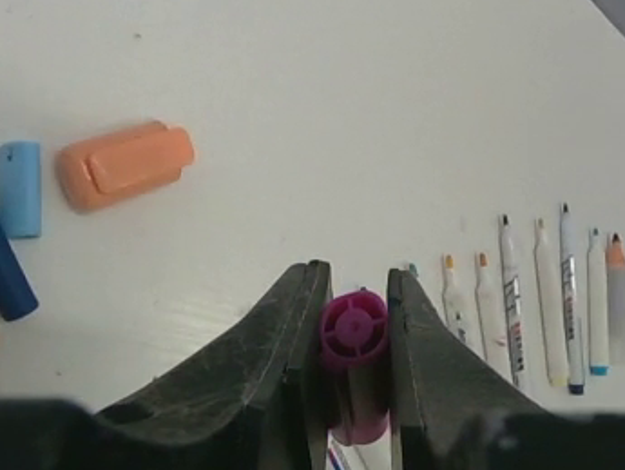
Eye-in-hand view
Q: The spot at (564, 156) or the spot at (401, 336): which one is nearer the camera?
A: the spot at (401, 336)
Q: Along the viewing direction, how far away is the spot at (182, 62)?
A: 287 mm
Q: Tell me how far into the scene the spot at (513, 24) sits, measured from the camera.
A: 479 mm
